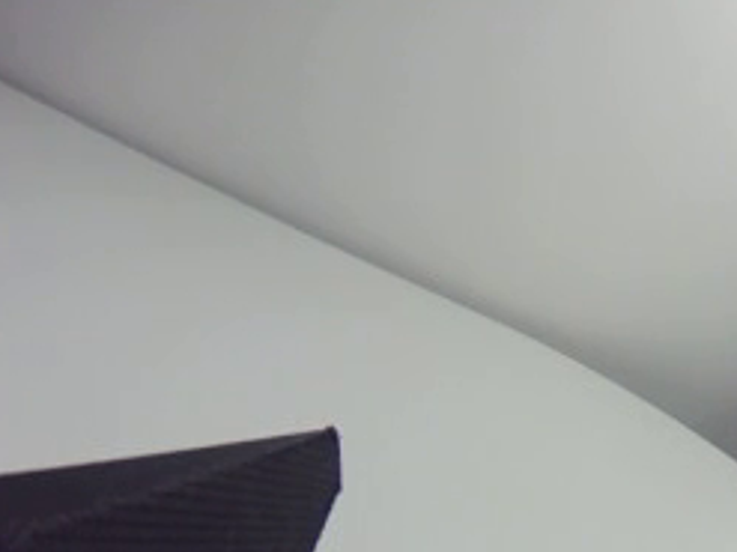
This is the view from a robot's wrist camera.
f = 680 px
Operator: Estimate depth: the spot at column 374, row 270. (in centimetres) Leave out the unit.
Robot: 79.5
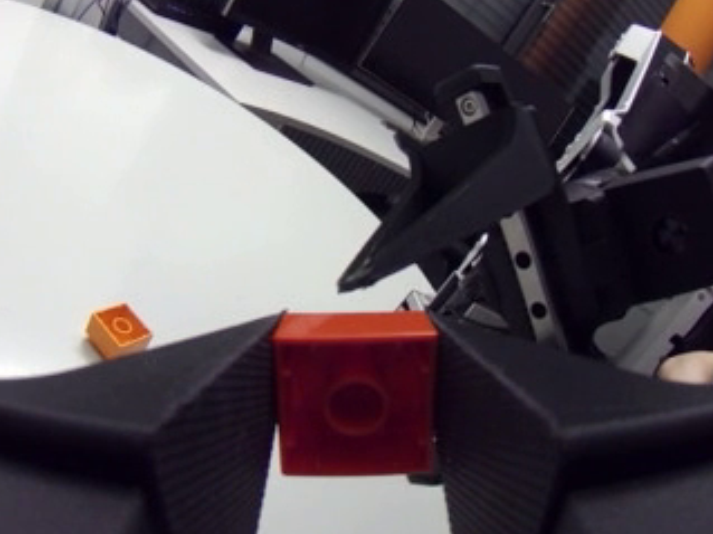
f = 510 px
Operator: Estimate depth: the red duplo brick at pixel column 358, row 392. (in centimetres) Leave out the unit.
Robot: 10.2
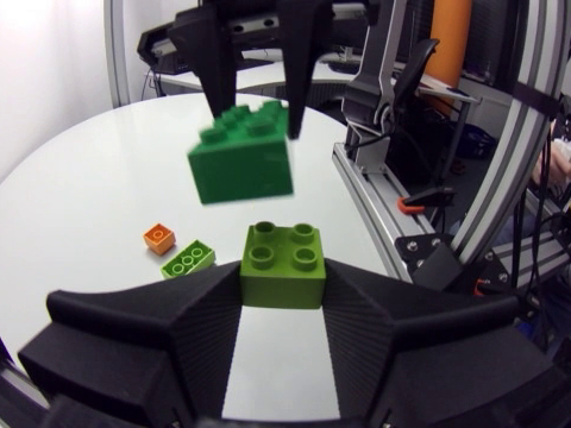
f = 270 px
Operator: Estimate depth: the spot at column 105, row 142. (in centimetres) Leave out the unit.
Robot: 57.6
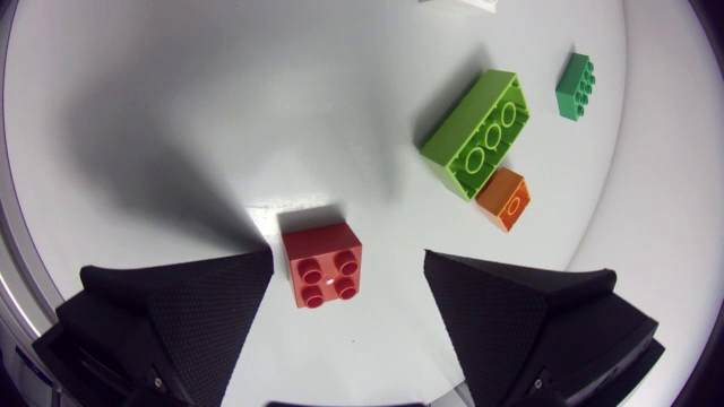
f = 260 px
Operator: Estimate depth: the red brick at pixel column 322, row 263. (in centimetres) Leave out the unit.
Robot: 10.3
